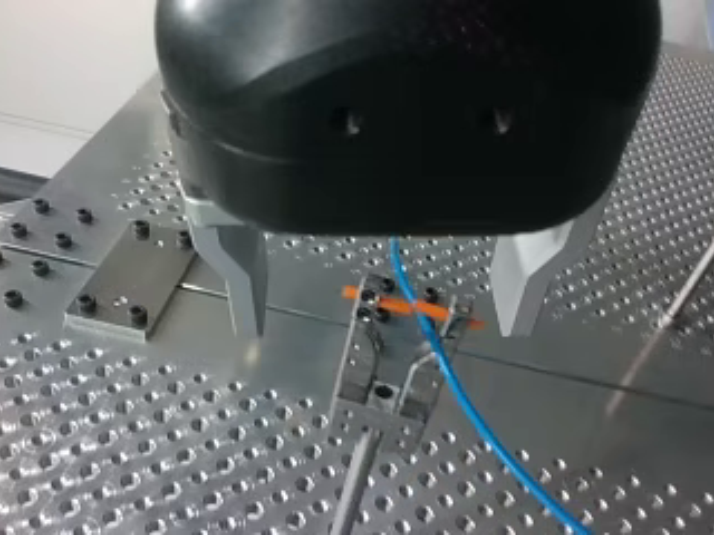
**camera distance: pixel [79, 444] less than pixel [456, 257]?
A. Yes B. No**
A

**So how far away from us is pixel [592, 415] in this picture?
A. 8 in B. 16 in**
B

**Is pixel [128, 83] or pixel [92, 444] the nearer one?
A. pixel [92, 444] B. pixel [128, 83]**
A

**Which one is farther, camera-wise: pixel [23, 110] or pixel [353, 509]?
A. pixel [353, 509] B. pixel [23, 110]**
B

**how far is pixel [128, 83] from pixel [353, 509] in real life
A. 164 in B. 63 in C. 39 in D. 101 in**
B

